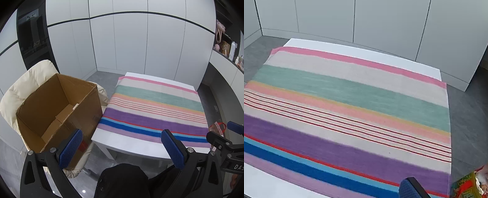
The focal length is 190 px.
The camera is separated from the point at 388,184 by 0.34 m.
A string stretched from the point at 299,197 to the point at 273,104 would measure 0.24 m.
Depth-wise, of the point at 425,55 and the point at 299,197, the nearer is the point at 299,197.
The point at 386,36 sits 1.29 m from the camera.
In this image, the depth of the point at 392,37 is roughly 1.28 m.
The point at 273,104 lies at roughly 0.43 m from the camera.
The depth at the point at 270,0 is 1.30 m.
The estimated distance from the point at 386,36 to the point at 270,0 is 0.97 m.
